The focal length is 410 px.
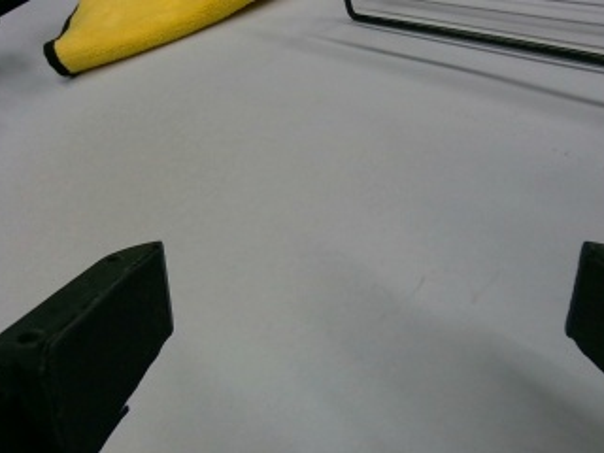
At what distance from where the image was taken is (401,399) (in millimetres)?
124

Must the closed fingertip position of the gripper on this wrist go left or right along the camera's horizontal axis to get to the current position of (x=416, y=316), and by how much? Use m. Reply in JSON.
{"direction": "right", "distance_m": 0.023}

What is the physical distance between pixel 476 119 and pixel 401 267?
85 millimetres

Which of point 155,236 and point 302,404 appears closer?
point 302,404

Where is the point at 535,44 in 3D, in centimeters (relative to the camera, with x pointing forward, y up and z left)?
(20.2, 9.4, -12.0)

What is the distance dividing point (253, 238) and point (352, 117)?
8.3cm

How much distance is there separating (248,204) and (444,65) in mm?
129

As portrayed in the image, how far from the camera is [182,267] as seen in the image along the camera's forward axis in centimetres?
18.5

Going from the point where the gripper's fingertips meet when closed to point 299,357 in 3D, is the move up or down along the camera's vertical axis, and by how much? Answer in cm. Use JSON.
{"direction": "down", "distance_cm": 3.9}

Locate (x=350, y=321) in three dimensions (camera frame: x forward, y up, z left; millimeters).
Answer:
(145, -34, -17)

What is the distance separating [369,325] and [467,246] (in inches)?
1.85

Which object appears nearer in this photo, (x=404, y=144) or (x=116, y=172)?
(x=404, y=144)

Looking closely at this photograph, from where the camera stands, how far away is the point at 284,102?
0.24 metres

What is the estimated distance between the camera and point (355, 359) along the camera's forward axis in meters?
0.14

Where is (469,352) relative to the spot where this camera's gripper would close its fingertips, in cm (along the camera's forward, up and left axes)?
(1.4, -3.3, -3.6)

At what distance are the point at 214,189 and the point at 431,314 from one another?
12.4 cm

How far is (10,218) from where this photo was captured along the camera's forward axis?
25.0 centimetres

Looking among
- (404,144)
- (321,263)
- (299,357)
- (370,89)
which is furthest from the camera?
(370,89)

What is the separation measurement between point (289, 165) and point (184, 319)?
0.09 meters

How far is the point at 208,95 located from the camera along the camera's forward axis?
0.27 m

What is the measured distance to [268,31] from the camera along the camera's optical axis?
29.7 centimetres

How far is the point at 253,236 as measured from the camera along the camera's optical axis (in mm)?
183

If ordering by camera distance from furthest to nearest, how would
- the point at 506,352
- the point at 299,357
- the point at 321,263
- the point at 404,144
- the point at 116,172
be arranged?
the point at 116,172 > the point at 404,144 > the point at 321,263 > the point at 299,357 > the point at 506,352

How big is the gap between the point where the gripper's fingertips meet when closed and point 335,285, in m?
0.05

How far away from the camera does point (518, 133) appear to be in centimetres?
17.3

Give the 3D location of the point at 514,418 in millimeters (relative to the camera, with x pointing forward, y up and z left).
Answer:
(112, -54, -60)

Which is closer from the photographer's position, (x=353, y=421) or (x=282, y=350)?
(x=353, y=421)
